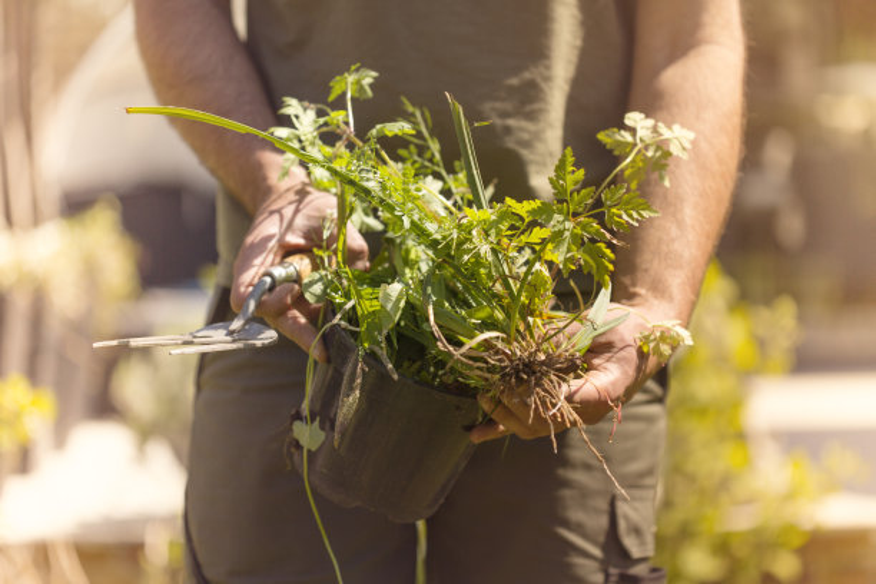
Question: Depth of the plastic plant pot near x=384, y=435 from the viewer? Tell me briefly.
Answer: Somewhere near 4.0ft.

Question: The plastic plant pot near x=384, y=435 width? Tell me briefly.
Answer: Roughly 0.5ft.

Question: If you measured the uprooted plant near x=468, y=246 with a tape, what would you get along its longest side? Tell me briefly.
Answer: About 1.6ft.

